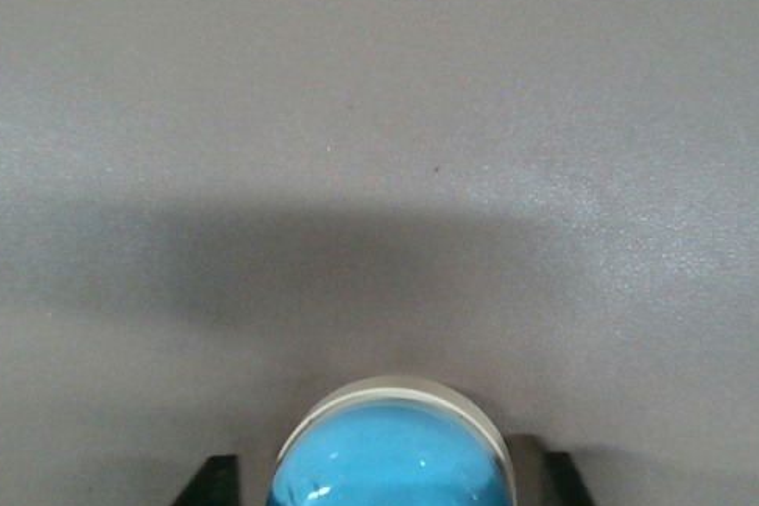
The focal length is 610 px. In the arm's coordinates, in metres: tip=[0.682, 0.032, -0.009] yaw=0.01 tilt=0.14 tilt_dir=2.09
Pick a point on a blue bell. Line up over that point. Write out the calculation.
Blue bell: pixel (390, 505)
Spot straight below the gripper: (389, 472)
Gap right in the image ≈ 0.005 m
Gap up in the image ≈ 0.008 m (measured in the arm's xy plane; from this camera angle, the point appears below the landing spot)
Image right, in the arm's axes = (cos(yaw), sin(yaw)) = (cos(0.01), sin(0.01)) = (1.000, 0.010)
Image up, in the arm's axes = (-sin(yaw), cos(yaw)) = (-0.010, 1.000)
Move = gap right × image right + gap up × image up = 0.005 × (1.000, 0.010) + 0.008 × (-0.010, 1.000) = (0.005, 0.008) m
Target = tip + move = (0.682, 0.032) + (0.005, 0.008) = (0.687, 0.040) m
Length of the move = √(0.005² + 0.008²) = 0.009 m
Lined up already (within 0.02 m)? 0.009 < 0.02, so yes
